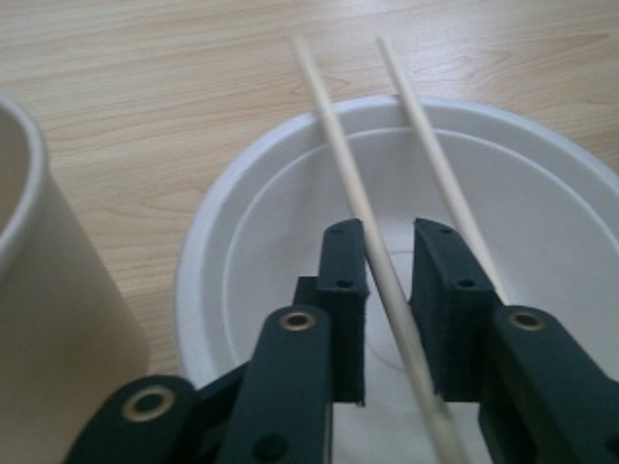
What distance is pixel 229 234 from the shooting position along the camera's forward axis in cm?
12.1

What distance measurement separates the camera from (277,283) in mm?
139

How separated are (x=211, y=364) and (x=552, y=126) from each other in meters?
0.20

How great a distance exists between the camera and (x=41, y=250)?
0.08m

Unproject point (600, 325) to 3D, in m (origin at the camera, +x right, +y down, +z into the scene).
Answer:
(0.084, 0.027, 0.114)

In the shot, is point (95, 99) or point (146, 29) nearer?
point (95, 99)

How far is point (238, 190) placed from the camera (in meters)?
0.12

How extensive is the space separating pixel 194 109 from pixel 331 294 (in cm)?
16.5

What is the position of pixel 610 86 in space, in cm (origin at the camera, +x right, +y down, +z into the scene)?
(16.8, -8.2, 21.9)

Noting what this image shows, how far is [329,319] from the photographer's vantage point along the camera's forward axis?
72mm

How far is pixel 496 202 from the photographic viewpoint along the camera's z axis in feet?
0.48

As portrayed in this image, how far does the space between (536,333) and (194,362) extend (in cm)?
7.1

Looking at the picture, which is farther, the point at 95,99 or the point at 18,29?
the point at 18,29

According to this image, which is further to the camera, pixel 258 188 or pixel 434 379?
pixel 258 188

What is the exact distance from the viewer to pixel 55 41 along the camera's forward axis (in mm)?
247

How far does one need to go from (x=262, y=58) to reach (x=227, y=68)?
0.02 meters

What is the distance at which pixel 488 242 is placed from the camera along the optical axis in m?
0.15

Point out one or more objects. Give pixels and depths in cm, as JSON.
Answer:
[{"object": "bowl", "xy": [563, 221], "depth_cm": 13.0}]
